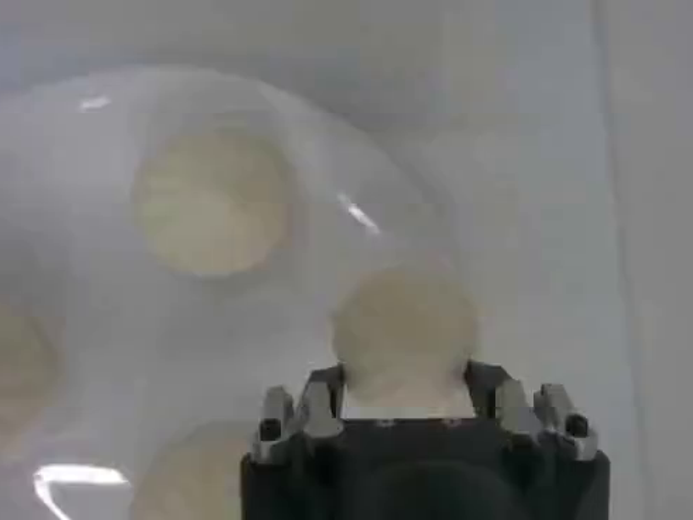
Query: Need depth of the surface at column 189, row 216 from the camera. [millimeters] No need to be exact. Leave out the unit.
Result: 257
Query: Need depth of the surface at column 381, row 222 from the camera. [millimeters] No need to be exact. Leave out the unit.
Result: 280
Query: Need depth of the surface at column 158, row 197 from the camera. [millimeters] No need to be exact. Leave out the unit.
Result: 252
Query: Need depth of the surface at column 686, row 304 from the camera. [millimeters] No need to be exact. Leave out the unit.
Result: 370
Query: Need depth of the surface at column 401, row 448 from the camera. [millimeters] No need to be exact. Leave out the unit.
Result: 120
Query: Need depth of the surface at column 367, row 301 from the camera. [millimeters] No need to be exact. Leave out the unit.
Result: 199
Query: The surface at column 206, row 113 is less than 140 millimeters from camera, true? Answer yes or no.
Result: no
